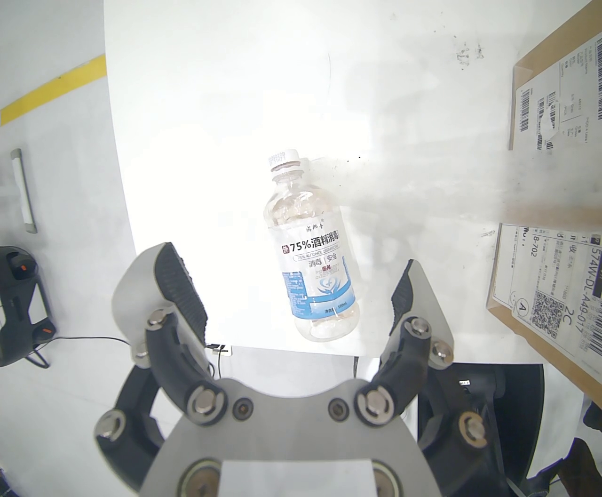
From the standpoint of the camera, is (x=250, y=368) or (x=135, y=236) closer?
(x=135, y=236)

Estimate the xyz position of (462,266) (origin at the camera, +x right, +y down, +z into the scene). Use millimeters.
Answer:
(174, 16, 226)

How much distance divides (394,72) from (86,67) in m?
1.421

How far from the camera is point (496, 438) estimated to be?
0.553 meters

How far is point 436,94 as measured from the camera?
199 millimetres

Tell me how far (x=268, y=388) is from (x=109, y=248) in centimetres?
105.7

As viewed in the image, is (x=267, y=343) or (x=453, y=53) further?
(x=267, y=343)

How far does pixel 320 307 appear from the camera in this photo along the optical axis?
0.200 metres

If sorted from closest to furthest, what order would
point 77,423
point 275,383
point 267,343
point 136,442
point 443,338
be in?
point 136,442, point 443,338, point 267,343, point 275,383, point 77,423

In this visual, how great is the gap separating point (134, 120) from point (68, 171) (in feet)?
4.090

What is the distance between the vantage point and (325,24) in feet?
0.671

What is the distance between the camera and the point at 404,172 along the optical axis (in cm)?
22.0

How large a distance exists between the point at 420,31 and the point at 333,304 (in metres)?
0.263

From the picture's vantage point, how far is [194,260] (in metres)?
0.292

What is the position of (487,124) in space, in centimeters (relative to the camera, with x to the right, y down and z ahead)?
(18.1, -11.7, 19.5)

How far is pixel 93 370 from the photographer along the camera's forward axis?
4.371 ft

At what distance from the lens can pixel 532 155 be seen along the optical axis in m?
0.163
